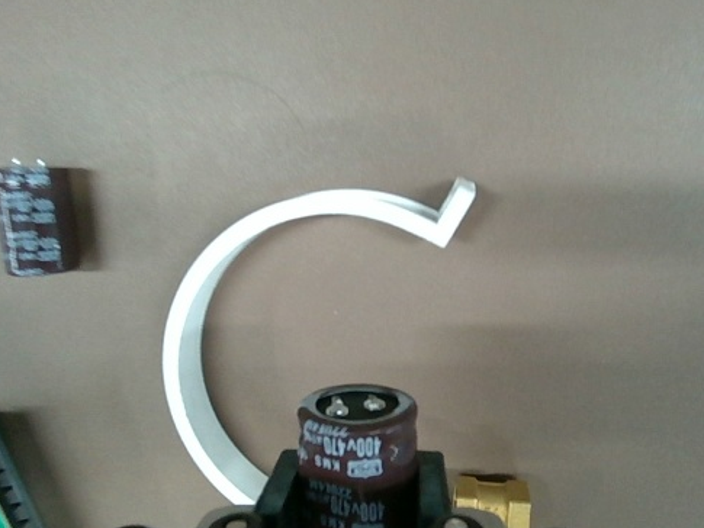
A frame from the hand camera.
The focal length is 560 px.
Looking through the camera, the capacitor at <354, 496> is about 12.8 centimetres away.
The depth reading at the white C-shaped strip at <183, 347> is 25.8 centimetres.
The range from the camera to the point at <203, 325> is 27.3 centimetres.
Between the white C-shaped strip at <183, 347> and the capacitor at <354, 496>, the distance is 15.2 centimetres.
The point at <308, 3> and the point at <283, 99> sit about 4.0 centimetres from each other.
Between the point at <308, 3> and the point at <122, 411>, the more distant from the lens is the point at <122, 411>.
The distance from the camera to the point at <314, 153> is 25.2 centimetres.
